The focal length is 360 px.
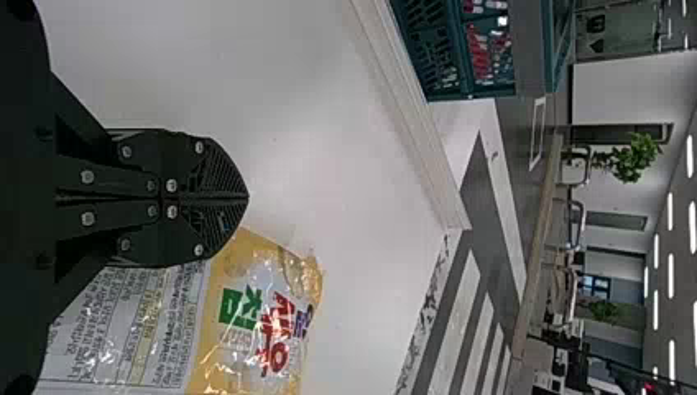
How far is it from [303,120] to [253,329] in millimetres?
171

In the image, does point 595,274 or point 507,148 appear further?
point 595,274

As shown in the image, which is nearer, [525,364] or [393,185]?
[393,185]

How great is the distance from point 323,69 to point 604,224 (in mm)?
15269

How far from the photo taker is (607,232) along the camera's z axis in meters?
12.673

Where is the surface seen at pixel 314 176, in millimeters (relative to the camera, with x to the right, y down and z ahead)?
(-35, -17, 322)

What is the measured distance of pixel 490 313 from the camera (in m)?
4.197

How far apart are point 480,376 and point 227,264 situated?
4.560m

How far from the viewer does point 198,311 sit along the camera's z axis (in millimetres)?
227

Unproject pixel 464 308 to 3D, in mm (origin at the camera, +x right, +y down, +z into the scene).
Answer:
(1020, 1043, 3296)

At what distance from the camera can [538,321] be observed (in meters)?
6.446

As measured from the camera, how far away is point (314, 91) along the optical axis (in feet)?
1.030

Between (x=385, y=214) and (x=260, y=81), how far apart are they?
8.75 inches

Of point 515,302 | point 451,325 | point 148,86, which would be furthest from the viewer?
point 515,302

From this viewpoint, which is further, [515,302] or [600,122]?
[600,122]

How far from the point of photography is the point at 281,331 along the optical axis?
0.942ft

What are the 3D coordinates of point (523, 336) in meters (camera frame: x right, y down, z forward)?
(2.710, 2.250, 5.674)

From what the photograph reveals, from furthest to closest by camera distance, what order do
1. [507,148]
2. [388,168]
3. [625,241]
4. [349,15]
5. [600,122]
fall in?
[625,241]
[600,122]
[507,148]
[388,168]
[349,15]

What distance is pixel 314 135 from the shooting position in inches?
12.52

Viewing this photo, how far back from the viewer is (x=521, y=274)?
571.7cm

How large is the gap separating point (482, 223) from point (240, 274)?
3577 mm

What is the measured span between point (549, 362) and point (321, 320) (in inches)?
265.32

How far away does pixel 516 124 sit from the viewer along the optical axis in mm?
4530
